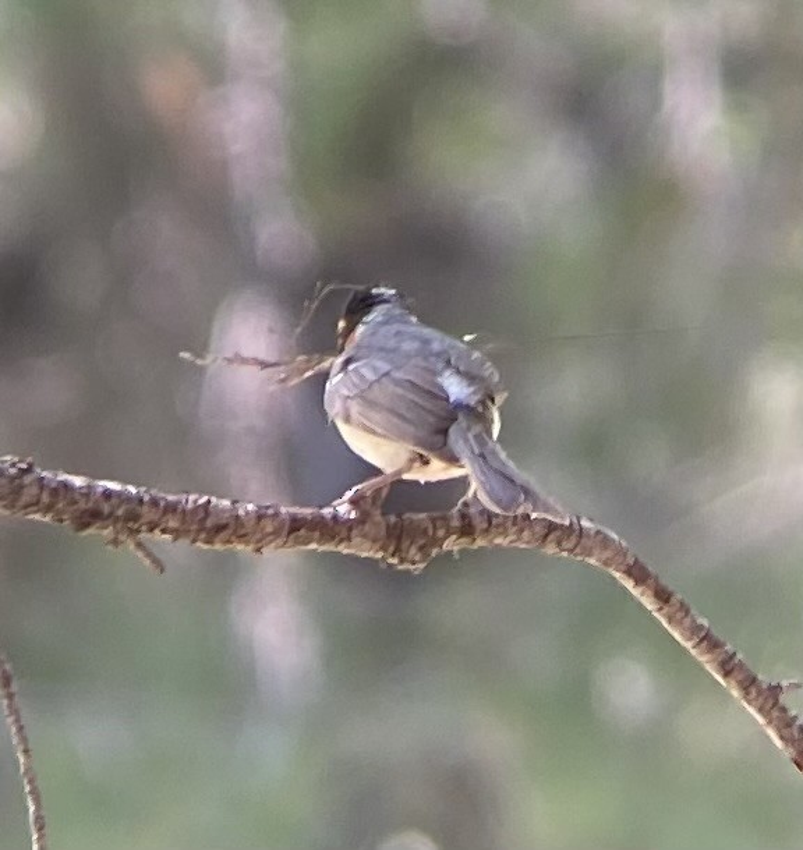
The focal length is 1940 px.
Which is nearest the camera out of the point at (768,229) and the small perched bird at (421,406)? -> The small perched bird at (421,406)
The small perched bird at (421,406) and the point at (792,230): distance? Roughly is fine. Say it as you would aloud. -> Four hundred twenty-three millimetres
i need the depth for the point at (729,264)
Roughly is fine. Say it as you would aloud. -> One thousand ninety-five millimetres
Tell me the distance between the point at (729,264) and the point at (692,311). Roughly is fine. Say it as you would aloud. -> Thirty-four millimetres
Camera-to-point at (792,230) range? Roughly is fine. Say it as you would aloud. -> One thousand eighty-seven millimetres
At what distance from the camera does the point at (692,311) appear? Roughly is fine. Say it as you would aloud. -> One thousand one hundred two millimetres
